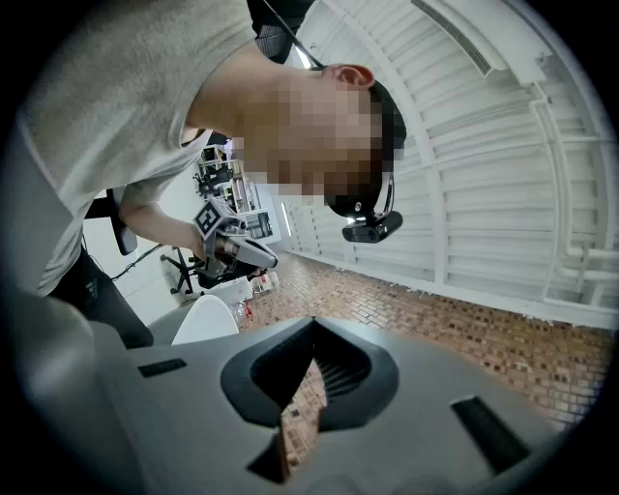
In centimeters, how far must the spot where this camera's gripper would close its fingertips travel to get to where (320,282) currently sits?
218.5

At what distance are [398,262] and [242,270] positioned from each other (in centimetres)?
222.9

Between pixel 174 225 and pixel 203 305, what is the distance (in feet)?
2.25

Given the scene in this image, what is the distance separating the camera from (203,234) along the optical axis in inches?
10.34

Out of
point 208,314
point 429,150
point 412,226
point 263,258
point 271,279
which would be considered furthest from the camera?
point 271,279

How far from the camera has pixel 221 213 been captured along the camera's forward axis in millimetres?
263

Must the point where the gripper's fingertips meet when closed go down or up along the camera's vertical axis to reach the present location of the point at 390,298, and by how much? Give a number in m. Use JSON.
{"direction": "down", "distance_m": 0.504}

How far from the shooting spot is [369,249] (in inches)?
96.53

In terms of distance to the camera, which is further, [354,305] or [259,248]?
[354,305]

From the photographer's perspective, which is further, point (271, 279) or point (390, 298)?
point (271, 279)

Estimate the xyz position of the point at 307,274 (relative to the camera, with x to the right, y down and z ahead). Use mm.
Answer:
(-61, 550, 2766)

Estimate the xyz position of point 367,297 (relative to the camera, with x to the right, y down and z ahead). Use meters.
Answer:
(0.635, 0.580, 1.522)

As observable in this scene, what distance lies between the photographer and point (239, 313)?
4.316 feet

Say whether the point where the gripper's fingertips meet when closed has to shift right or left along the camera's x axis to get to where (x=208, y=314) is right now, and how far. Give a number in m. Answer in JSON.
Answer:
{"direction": "left", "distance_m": 0.624}

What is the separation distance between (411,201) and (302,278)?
2.08 meters

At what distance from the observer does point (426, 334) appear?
80.5 centimetres

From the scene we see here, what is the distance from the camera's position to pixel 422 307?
1.07 m

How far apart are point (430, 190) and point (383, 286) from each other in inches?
47.21

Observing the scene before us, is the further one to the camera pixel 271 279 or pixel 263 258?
pixel 271 279

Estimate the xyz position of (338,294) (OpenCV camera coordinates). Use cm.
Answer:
(36.0, 61.3, 175.7)

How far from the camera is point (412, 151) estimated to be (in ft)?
4.30

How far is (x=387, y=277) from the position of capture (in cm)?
180.3

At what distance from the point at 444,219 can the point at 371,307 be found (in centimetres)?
120.8

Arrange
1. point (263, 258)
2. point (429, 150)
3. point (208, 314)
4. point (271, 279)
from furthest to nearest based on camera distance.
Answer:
point (271, 279), point (429, 150), point (208, 314), point (263, 258)

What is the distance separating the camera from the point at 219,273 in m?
0.29

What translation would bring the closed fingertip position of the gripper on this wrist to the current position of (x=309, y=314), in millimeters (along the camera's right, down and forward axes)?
(-6, 691, 1373)

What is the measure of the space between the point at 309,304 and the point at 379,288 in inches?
34.29
